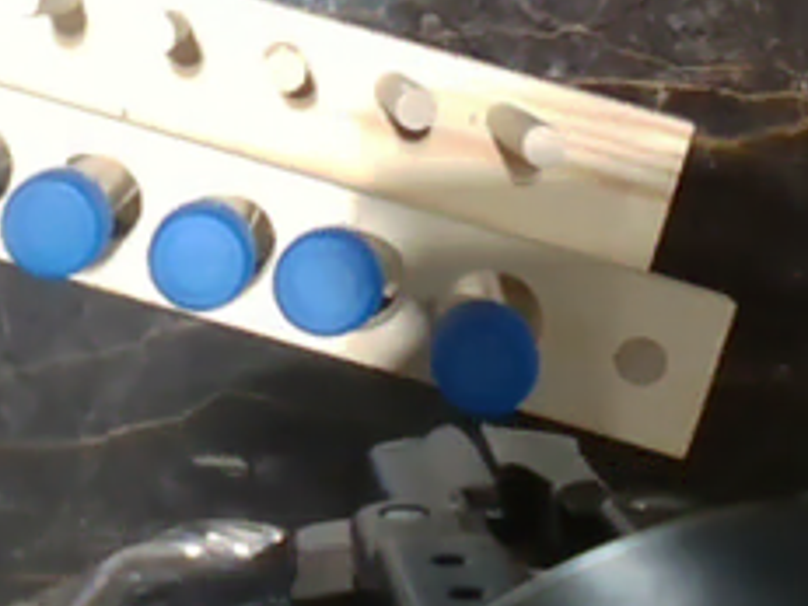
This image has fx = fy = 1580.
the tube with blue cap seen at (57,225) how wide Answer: approx. 2.8 centimeters
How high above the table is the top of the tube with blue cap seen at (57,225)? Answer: approx. 10.9 centimeters
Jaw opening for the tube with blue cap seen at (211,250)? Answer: approx. 2.6 centimeters
